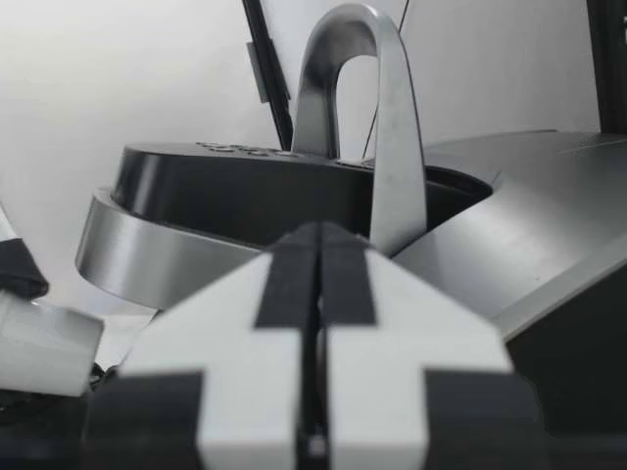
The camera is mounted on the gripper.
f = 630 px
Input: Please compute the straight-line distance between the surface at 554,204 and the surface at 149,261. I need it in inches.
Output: 5.9
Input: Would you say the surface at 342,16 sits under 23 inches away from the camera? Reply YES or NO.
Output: YES.
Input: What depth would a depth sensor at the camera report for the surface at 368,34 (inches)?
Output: 10.1
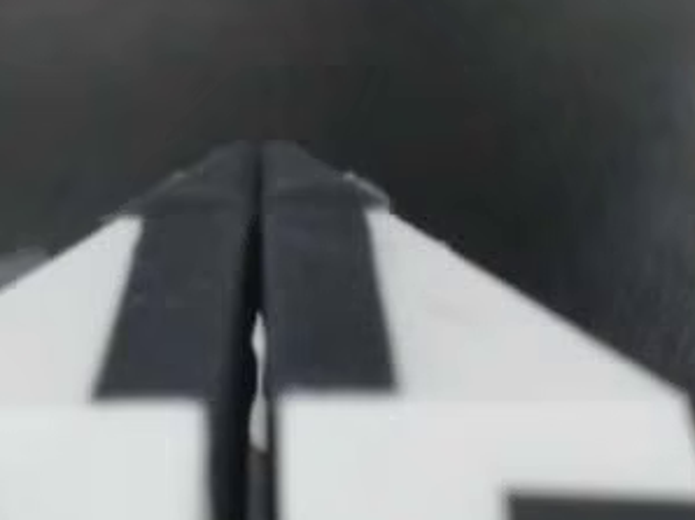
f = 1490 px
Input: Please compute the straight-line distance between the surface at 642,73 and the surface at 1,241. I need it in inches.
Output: 6.8
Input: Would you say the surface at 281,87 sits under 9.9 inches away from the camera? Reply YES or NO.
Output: NO.
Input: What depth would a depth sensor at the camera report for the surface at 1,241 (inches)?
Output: 15.3
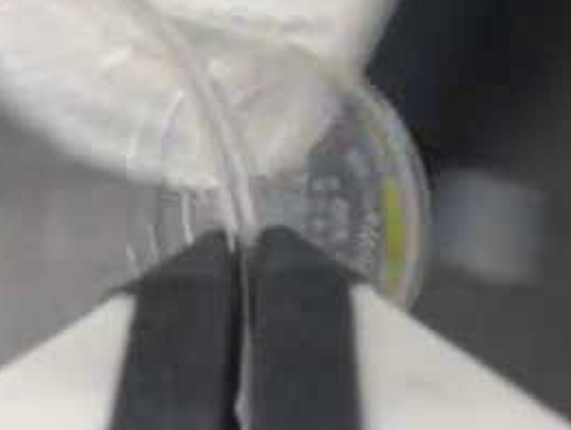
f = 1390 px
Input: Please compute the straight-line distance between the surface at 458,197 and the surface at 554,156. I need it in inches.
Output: 1.0
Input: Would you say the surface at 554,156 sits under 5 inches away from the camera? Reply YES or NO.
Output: NO.
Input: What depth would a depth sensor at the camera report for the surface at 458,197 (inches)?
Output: 11.5
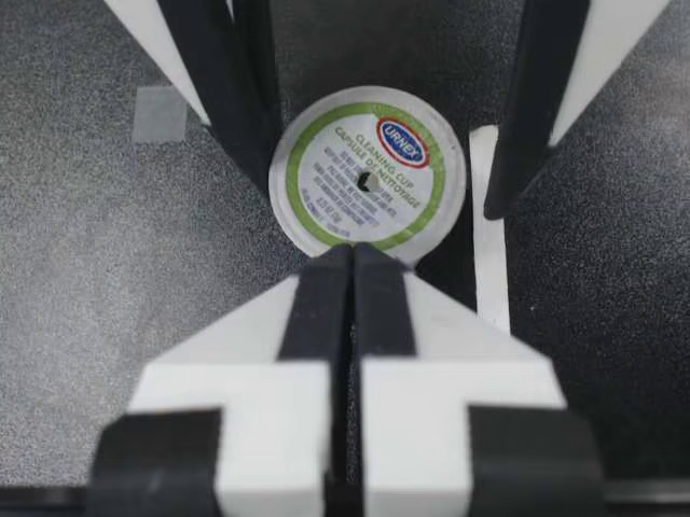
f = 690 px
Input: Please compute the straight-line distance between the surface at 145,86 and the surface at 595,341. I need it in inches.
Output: 6.5
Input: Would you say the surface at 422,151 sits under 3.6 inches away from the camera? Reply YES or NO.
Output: NO.
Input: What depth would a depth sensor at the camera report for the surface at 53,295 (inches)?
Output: 8.5
